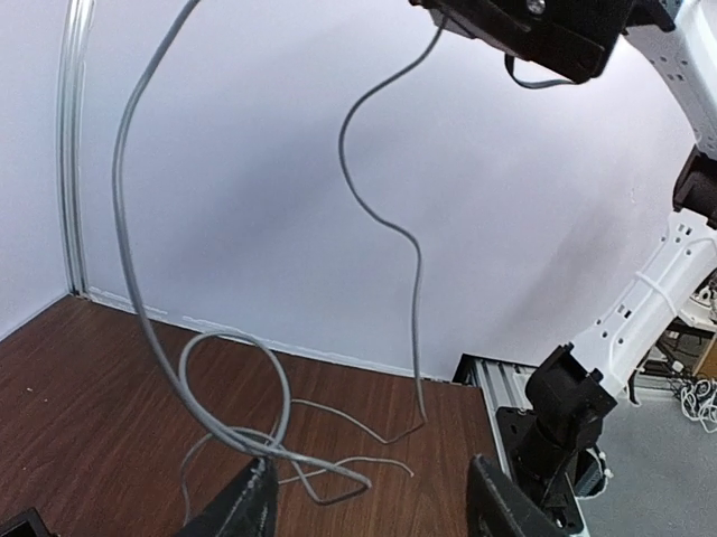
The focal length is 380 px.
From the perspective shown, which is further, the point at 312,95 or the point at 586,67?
the point at 312,95

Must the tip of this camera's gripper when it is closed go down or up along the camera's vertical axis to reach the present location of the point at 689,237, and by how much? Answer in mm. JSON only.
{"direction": "up", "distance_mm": 92}

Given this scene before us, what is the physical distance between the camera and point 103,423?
1.059 ft

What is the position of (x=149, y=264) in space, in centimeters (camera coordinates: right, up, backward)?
(-35.6, 2.5, -54.6)

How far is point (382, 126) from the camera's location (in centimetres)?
44.6

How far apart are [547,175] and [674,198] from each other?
0.18 meters

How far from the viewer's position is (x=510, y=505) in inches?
2.56

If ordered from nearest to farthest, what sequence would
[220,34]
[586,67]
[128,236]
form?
[586,67] < [220,34] < [128,236]

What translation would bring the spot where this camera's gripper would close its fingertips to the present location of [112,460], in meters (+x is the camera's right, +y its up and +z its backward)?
(-0.255, -0.127, -0.194)

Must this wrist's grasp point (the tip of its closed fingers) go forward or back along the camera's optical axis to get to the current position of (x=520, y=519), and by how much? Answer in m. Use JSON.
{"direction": "back", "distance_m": 0.033}

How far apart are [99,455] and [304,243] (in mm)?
371

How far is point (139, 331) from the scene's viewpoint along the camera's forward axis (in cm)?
48.3

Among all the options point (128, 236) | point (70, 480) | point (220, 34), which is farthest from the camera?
point (128, 236)

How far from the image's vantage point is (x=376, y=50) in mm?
409

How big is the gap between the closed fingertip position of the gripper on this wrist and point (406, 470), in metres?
0.31

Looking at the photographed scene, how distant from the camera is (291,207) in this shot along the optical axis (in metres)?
0.49

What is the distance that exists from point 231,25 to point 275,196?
25.1 cm

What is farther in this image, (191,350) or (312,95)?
(191,350)

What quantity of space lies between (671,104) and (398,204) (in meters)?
0.44

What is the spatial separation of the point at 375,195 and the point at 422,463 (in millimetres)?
331

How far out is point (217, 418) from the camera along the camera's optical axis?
1.241ft

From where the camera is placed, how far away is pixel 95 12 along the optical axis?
1.287ft

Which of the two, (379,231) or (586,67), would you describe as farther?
(379,231)

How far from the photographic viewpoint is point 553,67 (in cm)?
12.2

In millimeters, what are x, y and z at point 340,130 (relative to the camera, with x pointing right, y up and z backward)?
(-35, 189, -452)

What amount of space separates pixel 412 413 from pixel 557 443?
0.18 metres

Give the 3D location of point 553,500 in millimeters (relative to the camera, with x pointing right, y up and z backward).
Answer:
(196, -233, -318)
